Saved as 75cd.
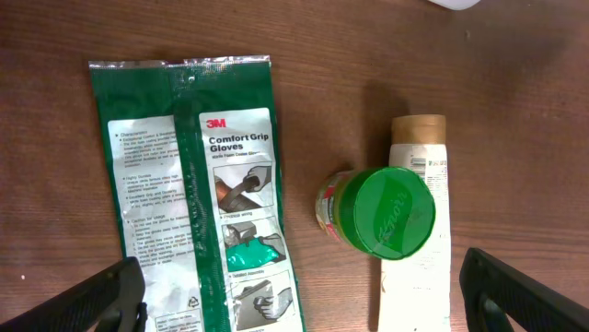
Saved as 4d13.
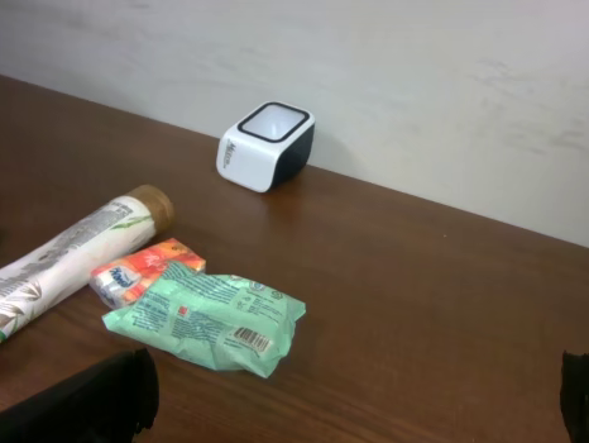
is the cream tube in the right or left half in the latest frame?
Left.
